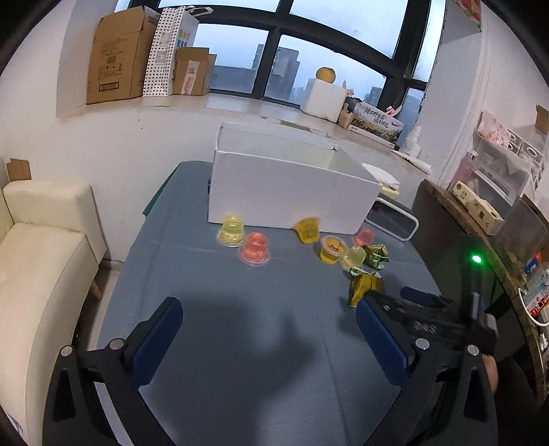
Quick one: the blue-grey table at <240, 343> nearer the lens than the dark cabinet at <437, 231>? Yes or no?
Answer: Yes
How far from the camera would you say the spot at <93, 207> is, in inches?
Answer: 21.9 in
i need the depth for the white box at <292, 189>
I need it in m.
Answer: 0.302 m
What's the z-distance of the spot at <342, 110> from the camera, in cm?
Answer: 78.4 cm
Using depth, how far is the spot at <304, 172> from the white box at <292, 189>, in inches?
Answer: 1.2 in
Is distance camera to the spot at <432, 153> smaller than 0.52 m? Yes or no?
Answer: No
